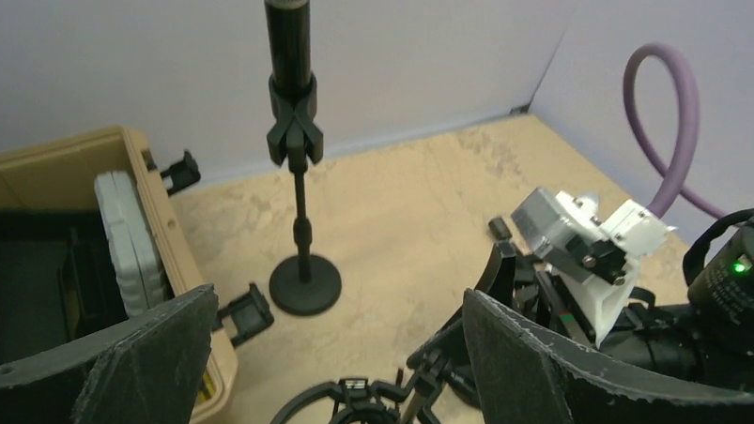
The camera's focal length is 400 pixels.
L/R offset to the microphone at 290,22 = Left by 4.7 centimetres
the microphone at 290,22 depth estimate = 31.4 centimetres
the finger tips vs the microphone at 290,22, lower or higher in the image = Lower
